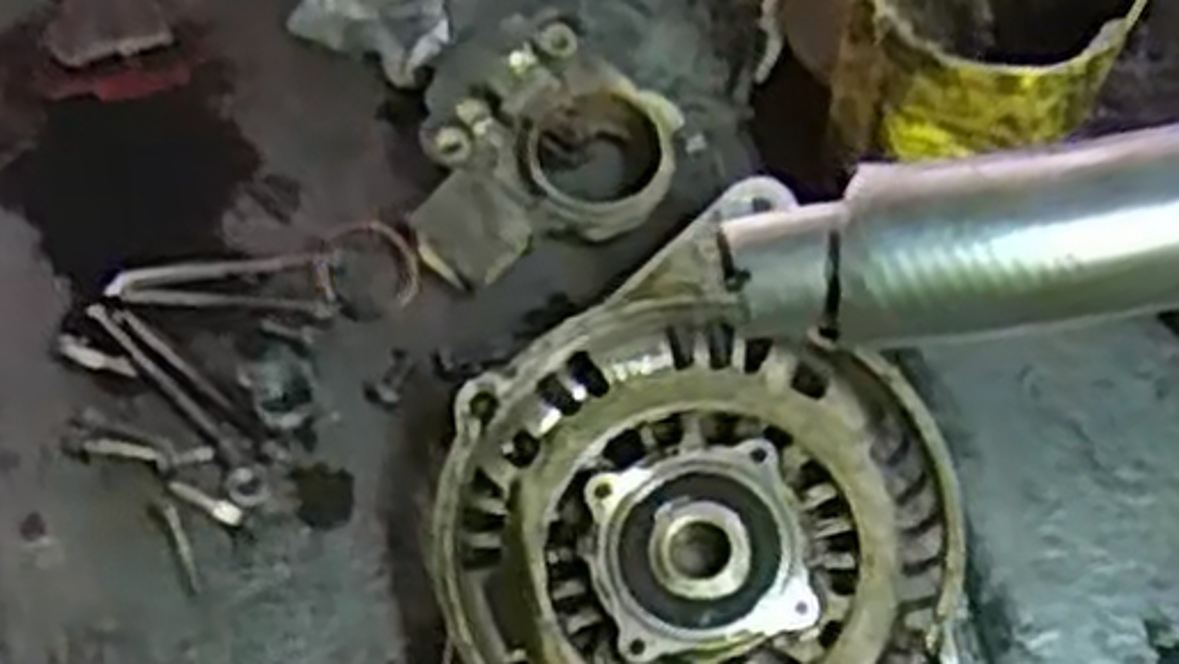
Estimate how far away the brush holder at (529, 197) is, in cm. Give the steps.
Edge pixels: (616, 67), (448, 283)
Physical size ≈ 8.5 cm
Apparent size = √((616 - 448)² + (283 - 67)²) = 274 px
Focal length ≈ 1780 px
Distance from the camera = focal length × physical size / apparent size = 1780 × 8.5 / 274 = 55.2 cm
